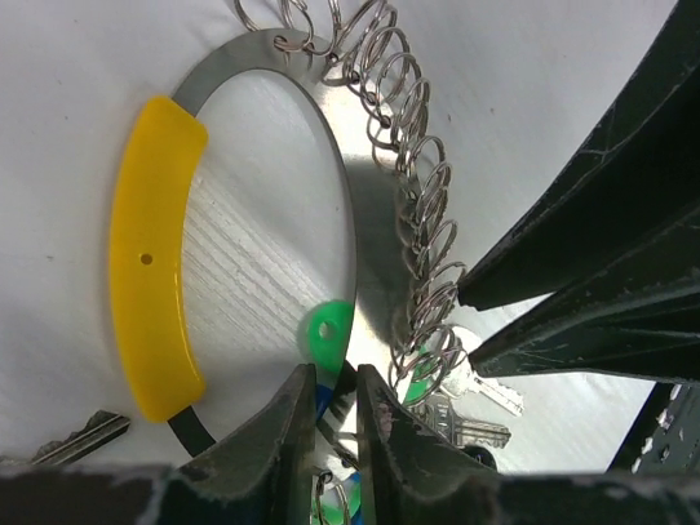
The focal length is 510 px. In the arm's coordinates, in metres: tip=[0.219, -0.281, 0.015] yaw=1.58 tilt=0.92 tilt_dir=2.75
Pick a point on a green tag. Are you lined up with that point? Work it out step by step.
Green tag: at (331, 336)
Where the gripper would land if lowered vertically: (323, 370)
Gap right in the picture ≈ 0.003 m
Gap up in the picture ≈ 0.011 m
Picture right, in the arm's axes = (cos(yaw), sin(yaw)) = (cos(1.58), sin(1.58)) = (-0.009, 1.000)
Picture up, in the arm's axes = (-sin(yaw), cos(yaw)) = (-1.000, -0.009)
Move = gap right × picture right + gap up × picture up = 0.003 × (-0.009, 1.000) + 0.011 × (-1.000, -0.009) = (-0.011, 0.003) m
New position = tip + move = (0.219, -0.281) + (-0.011, 0.003) = (0.208, -0.278) m
Length of the move = √((-0.011)² + 0.003²) = 0.011 m
Lined up (within 0.02 m)? 0.011 < 0.02, so yes
